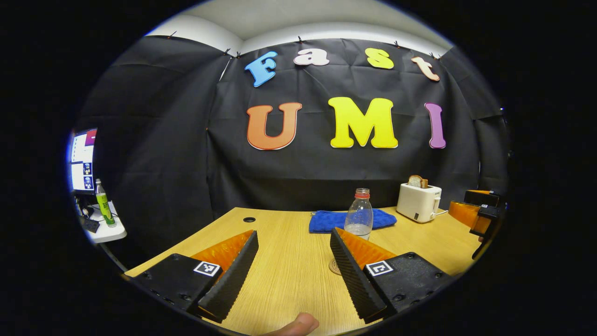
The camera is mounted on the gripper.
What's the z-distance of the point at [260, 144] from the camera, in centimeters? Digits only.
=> 66.4
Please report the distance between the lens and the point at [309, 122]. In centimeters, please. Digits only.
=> 63.2
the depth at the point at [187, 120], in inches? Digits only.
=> 22.1
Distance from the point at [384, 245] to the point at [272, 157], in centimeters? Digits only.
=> 57.9
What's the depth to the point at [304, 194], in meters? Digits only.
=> 0.644
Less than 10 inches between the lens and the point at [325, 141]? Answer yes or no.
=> No.
